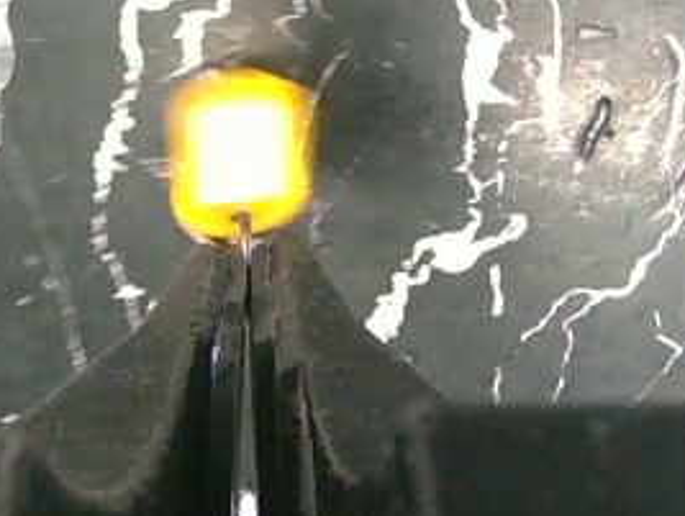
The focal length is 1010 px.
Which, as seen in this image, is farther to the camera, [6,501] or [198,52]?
[198,52]

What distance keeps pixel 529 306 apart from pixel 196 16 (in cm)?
9.1

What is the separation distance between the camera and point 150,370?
0.093 m

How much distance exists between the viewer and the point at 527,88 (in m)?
0.193

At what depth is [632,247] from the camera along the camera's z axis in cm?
20.7

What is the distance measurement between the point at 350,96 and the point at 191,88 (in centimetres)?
3.2

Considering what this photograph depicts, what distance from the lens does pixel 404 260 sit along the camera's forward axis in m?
0.212

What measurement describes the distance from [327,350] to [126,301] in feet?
0.427

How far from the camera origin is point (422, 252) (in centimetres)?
21.1

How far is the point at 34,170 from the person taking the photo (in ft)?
0.685

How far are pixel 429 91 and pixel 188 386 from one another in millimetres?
117

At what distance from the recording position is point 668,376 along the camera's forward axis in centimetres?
22.0

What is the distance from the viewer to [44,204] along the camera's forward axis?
21.2 centimetres

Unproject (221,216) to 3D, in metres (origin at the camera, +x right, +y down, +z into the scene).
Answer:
(-0.019, -0.007, 0.160)

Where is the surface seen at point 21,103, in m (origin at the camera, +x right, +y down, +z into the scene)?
(-0.066, -0.032, 0.202)

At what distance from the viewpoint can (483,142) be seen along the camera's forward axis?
0.653ft

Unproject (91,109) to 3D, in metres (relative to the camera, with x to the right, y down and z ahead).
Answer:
(-0.051, -0.030, 0.201)
